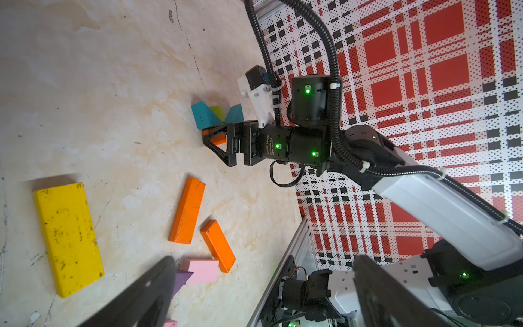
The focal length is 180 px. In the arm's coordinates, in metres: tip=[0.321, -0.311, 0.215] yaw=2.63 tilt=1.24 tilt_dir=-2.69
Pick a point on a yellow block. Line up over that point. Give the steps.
Yellow block: at (68, 229)
Going straight down, the gripper lands at: (101, 258)
Offset right in the image ≈ -0.037 m
Offset up in the image ≈ 0.024 m
Image right, in the arm's axes = (cos(yaw), sin(yaw)) = (cos(2.63), sin(2.63)) = (-0.872, 0.490)
Image up, in the arm's axes = (-sin(yaw), cos(yaw)) = (-0.490, -0.872)
Move = offset right × image right + offset up × image up = -0.037 × (-0.872, 0.490) + 0.024 × (-0.490, -0.872) = (0.021, -0.039) m
New position = tip + move = (0.321, -0.311) + (0.021, -0.039) = (0.342, -0.350) m
Distance to move = √(0.021² + (-0.039)²) = 0.044 m
Lined up before the move (within 0.02 m)? 0.044 ≥ 0.02, so no
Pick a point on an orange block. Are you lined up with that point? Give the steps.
Orange block: at (184, 225)
Going straight down, the gripper lands at: (101, 258)
Offset right in the image ≈ 0.082 m
Offset up in the image ≈ 0.038 m
Image right, in the arm's axes = (cos(yaw), sin(yaw)) = (cos(2.63), sin(2.63)) = (-0.872, 0.490)
Image up, in the arm's axes = (-sin(yaw), cos(yaw)) = (-0.490, -0.872)
Move = offset right × image right + offset up × image up = 0.082 × (-0.872, 0.490) + 0.038 × (-0.490, -0.872) = (-0.090, 0.007) m
New position = tip + move = (0.321, -0.311) + (-0.090, 0.007) = (0.231, -0.304) m
Distance to move = √((-0.090)² + 0.007²) = 0.090 m
Lined up (within 0.02 m)? 0.090 ≥ 0.02, so no
